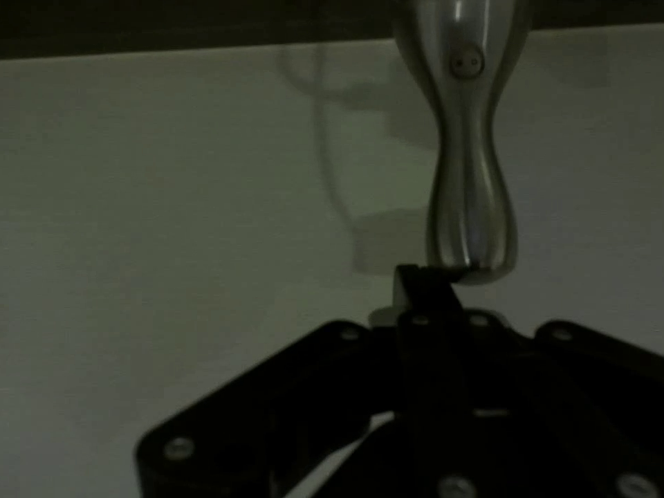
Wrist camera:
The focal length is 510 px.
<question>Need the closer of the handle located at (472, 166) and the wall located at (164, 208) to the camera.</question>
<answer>the handle</answer>
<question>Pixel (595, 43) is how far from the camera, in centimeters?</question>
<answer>Roughly 27.3 cm from the viewpoint.</answer>
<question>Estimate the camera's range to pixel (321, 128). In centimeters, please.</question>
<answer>It's 29.9 cm away.</answer>
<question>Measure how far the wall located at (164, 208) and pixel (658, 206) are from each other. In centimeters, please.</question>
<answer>28.2 cm or so.</answer>
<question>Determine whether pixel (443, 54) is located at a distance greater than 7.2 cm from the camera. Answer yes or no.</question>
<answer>Yes</answer>
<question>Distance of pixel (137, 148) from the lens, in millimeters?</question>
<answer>Around 314 mm.</answer>
